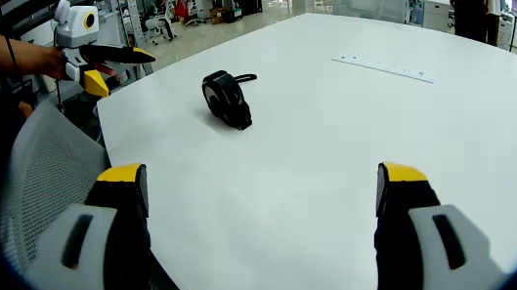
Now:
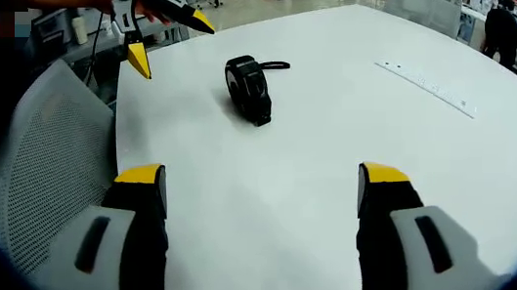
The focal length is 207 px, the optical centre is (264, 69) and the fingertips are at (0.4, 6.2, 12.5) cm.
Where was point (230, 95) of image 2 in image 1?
[209, 109]
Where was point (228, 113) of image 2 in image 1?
[211, 125]
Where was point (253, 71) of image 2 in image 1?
[229, 82]
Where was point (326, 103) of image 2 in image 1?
[298, 100]
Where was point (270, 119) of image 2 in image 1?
[251, 122]
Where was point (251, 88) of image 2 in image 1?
[230, 97]
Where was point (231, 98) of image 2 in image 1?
[211, 111]
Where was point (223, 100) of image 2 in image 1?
[204, 114]
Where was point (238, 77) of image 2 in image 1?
[217, 90]
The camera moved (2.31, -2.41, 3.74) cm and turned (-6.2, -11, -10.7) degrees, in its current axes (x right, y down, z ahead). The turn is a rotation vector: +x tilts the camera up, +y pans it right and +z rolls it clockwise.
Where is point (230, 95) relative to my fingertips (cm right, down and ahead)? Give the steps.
Match in image 1: (209, 109)
Lens distortion: too large to triangulate
Estimated depth ≈ 35.7 cm
Right of the camera = (x − centre x) × depth / focal length = (230 − 264) × 35.7 / 207 = -5.9 cm
Down from the camera = (y − centre y) × depth / focal length = (95 − 69) × 35.7 / 207 = 4.5 cm
From the fingertips = (right, down, depth) − fingertips = (-5.9, 4.5, 35.7) − (0.4, 6.2, 12.5) = (-6.3, -1.7, 23.2) cm
Between the fingers? no
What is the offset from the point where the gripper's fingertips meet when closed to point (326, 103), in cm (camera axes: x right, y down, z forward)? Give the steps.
Match in image 1: (298, 100)
Lens distortion: too large to triangulate
Estimated depth ≈ 34.4 cm
Right of the camera ≈ 10.8 cm
Down from the camera ≈ 6.0 cm
From the fingertips = (right, down, depth) − fingertips = (10.8, 6.0, 34.4) − (0.4, 6.2, 12.5) = (10.4, -0.2, 21.9) cm
Between the fingers? no
